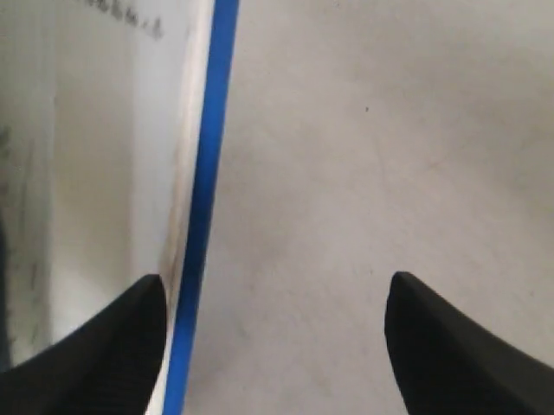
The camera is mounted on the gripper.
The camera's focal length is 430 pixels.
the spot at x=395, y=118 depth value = 8.4 inches
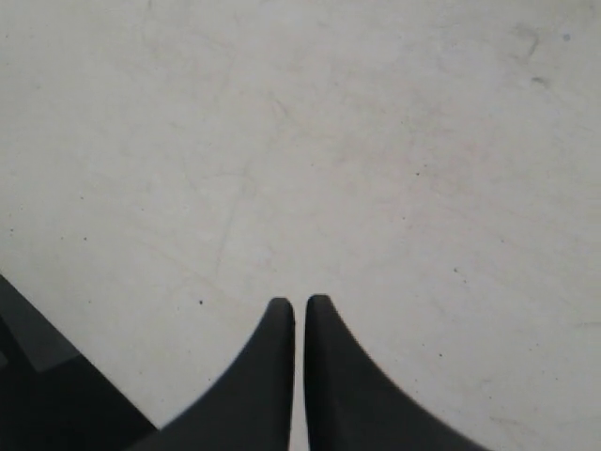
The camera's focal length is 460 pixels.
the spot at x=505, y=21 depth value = 12.5 inches
